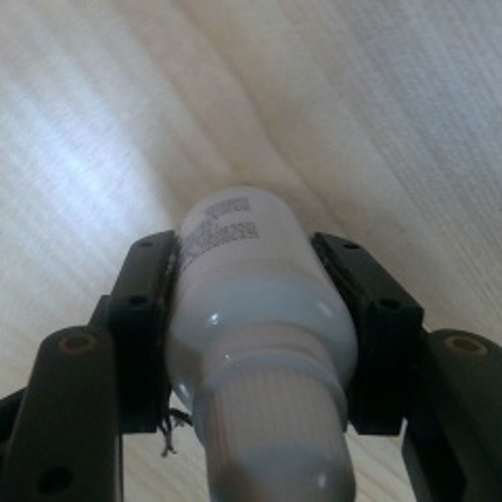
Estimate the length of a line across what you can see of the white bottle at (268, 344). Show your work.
Actual span ≈ 3.1 cm
Opposite edges: (166, 344), (354, 344)
Span in pixels = 354 − 166 = 188 px
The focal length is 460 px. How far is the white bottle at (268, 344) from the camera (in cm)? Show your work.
Depth = focal length × actual span / span in pixels = 460 × 3.1 / 188 = 7.6 cm
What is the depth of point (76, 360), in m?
0.068
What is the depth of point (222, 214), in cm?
9.0
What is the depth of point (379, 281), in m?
0.081
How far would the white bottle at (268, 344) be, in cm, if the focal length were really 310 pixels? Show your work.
Depth = focal length × actual span / span in pixels = 310 × 3.1 / 188 = 5.1 cm
